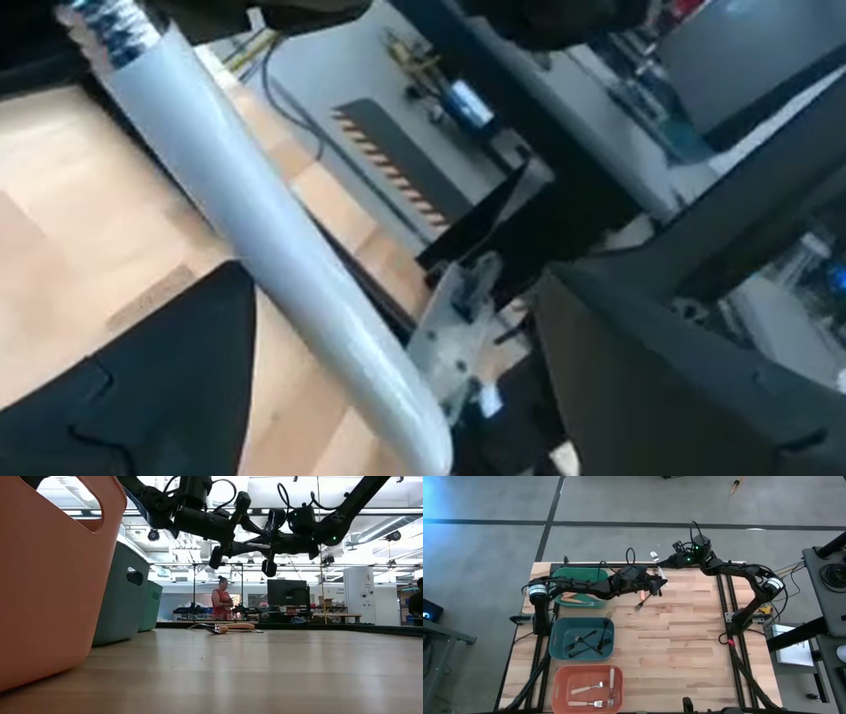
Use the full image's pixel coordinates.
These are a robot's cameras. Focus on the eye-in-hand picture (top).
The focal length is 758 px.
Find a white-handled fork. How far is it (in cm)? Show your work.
Location: (257, 223)
Edge pixels: (218, 235), (284, 184)
Apparent size = √((284 − 218)² + (235 − 184)²) = 83 px
Actual size ≈ 1.0 cm
Distance = focal length × actual size ÷ apparent size = 758 × 1.0 ÷ 83 = 9.1 cm
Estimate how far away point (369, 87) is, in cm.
348.7
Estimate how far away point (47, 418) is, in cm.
6.2
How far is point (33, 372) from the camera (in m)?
0.33
